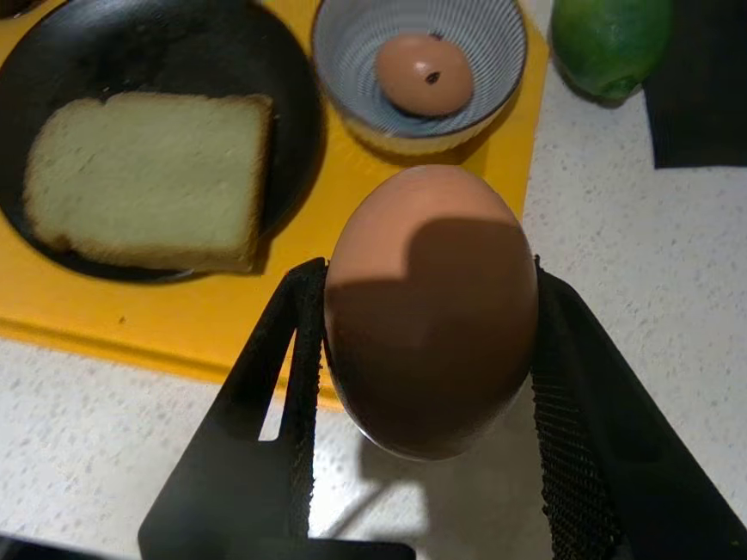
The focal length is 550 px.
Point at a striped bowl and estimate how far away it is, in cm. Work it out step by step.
Position in the image: (358, 24)
Edge pixels: (319, 77), (521, 77)
Apparent size = 521 - 319 = 202 px
Real size ≈ 10.8 cm
Depth = focal length * real size / apparent size = 550 * 10.8 / 202 = 29.4 cm
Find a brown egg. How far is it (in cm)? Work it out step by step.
Position in the image: (423, 71)
Edge pixels: (376, 75), (471, 75)
Apparent size = 471 - 376 = 95 px
Real size ≈ 5.3 cm
Depth = focal length * real size / apparent size = 550 * 5.3 / 95 = 30.7 cm
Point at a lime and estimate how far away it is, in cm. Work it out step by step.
Position in the image: (609, 33)
Edge pixels: (554, 49), (664, 49)
Apparent size = 664 - 554 = 110 px
Real size ≈ 6.1 cm
Depth = focal length * real size / apparent size = 550 * 6.1 / 110 = 30.5 cm
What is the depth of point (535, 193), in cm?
34.6
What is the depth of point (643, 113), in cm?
35.9
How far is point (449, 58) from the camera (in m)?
0.307
